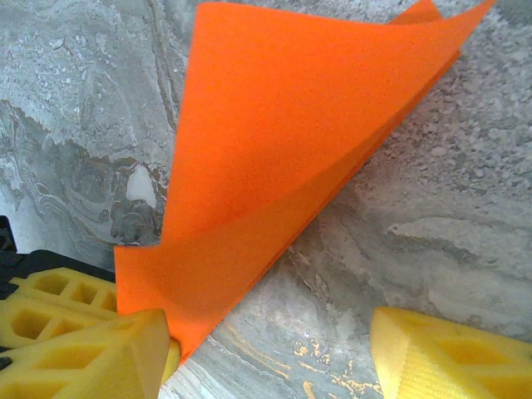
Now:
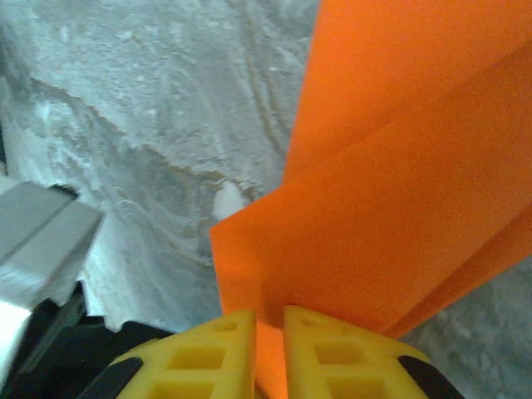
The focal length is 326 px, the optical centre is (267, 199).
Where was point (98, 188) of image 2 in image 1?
[19, 186]
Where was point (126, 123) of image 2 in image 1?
[52, 121]
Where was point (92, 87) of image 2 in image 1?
[21, 90]
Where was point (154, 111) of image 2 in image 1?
[78, 109]
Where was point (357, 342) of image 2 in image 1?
on the gripper
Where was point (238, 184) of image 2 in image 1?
[147, 167]
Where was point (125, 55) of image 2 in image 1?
[54, 60]
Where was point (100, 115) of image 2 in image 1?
[26, 115]
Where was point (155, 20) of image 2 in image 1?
[83, 31]
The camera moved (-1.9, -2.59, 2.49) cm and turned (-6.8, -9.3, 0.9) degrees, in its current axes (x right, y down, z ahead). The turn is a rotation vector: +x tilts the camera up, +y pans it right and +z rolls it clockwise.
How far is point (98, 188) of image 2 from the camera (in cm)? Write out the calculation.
Same point in image 1: (19, 186)
Lens distortion: small
Without the rotation = (19, 186) rotated by (6.8, 9.3, -0.9) degrees = (92, 153)
Shift in y = 153 - 188 = -35 px
Pixels from centre = 153 - 199 = -46 px
Depth = (focal length × move down - pixels from centre × move ahead) / shift = (326 × (-2.59) - (-46) × 2.49) / (-35) = (-844.34 - (-114.54)) / (-35) = -729.8 / (-35) = 20.9 cm
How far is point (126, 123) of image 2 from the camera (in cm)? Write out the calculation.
Same point in image 1: (52, 121)
Lens distortion: small
Without the rotation = (52, 121) rotated by (6.8, 9.3, -0.9) degrees = (114, 90)
Shift in y = 90 - 123 = -33 px
Pixels from centre = 90 - 199 = -109 px
Depth = (focal length × move down - pixels from centre × move ahead) / shift = (326 × (-2.59) - (-109) × 2.49) / (-33) = (-844.34 - (-271.41)) / (-33) = -572.93 / (-33) = 17.4 cm
